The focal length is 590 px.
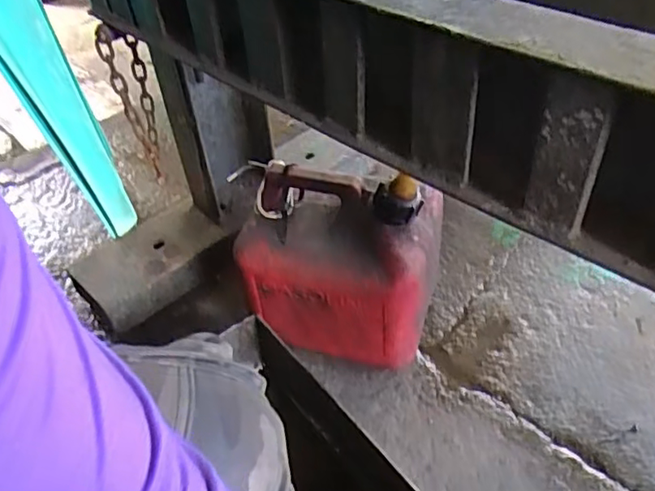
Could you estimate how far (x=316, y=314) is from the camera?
2.494ft

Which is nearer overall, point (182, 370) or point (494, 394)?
point (182, 370)

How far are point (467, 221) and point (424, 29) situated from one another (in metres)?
0.663

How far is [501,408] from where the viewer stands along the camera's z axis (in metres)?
0.764

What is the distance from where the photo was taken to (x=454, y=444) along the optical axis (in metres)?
0.732

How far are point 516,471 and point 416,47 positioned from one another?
52.1 cm

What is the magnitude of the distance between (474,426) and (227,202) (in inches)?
21.21

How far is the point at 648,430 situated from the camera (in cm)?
72.4

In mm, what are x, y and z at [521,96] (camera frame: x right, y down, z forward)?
(154, -119, 470)

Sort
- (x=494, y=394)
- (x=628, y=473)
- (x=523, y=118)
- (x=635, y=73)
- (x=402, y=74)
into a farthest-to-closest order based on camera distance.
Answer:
(x=494, y=394)
(x=628, y=473)
(x=523, y=118)
(x=402, y=74)
(x=635, y=73)

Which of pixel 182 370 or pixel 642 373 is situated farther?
pixel 642 373

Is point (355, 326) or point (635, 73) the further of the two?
point (355, 326)

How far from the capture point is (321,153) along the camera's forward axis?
1.100 m

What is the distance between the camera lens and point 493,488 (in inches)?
26.92

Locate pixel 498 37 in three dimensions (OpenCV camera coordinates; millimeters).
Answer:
(102, -124, 354)

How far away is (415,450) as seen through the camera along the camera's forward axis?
2.391 feet

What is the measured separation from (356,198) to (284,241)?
10.3 cm

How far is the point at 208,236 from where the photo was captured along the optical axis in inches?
37.42

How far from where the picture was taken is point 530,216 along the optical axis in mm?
411

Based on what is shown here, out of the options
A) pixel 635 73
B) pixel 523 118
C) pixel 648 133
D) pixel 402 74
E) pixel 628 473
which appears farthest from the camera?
pixel 628 473

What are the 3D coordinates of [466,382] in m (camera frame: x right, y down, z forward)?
(0.188, 0.186, 0.796)

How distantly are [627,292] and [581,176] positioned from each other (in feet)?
1.983

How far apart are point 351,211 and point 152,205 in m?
0.544
